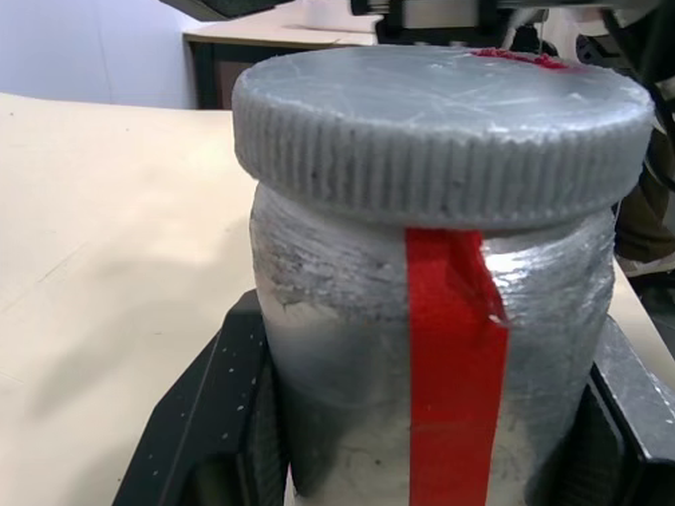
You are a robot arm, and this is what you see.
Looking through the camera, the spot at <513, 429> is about 6 centimetres away.
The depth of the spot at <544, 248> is 5 centimetres.
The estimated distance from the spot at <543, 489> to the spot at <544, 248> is 3 centimetres.
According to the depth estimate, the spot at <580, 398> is 6 centimetres from the camera.
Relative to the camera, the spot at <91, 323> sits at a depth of 31 centimetres.
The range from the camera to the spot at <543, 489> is 7 centimetres.
